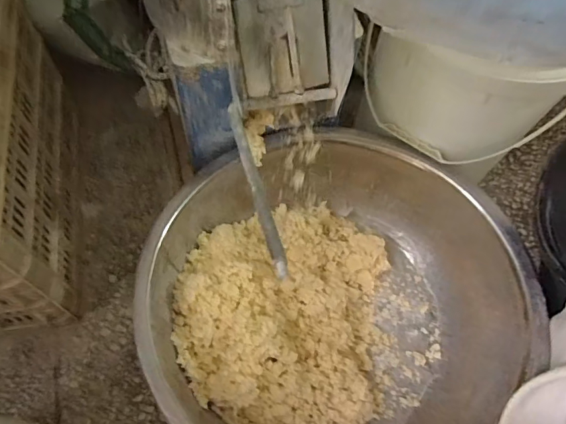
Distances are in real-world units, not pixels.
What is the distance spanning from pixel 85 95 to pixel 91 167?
0.156 meters

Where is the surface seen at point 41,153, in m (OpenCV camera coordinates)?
(-0.382, -0.092, 0.638)

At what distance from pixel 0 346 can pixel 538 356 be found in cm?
80.2

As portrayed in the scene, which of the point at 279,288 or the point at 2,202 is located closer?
the point at 2,202

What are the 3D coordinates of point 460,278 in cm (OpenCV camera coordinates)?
(29.6, 11.5, 71.9)

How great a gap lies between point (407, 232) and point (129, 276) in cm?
51.1

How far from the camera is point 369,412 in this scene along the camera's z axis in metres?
0.624

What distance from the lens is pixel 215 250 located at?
26.77 inches

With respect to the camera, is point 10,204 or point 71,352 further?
point 71,352

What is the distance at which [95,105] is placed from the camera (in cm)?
87.2

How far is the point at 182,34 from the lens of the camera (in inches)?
20.88

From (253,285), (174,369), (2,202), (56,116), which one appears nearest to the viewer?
(2,202)

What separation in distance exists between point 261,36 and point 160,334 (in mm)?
396

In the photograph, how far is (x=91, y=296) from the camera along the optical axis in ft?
2.328

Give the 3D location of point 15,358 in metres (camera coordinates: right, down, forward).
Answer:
(-0.449, 0.246, 0.638)

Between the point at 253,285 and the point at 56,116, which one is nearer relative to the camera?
the point at 253,285

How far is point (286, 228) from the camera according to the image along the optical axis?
2.377ft

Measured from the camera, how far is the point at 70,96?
32.97 inches

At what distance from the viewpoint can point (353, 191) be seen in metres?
0.782

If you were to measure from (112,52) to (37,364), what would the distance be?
1.977ft

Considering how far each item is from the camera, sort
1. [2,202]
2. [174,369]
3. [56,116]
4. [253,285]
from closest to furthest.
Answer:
[2,202]
[174,369]
[253,285]
[56,116]

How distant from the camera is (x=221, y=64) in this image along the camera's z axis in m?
0.548

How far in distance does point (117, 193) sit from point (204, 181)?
26.6 cm
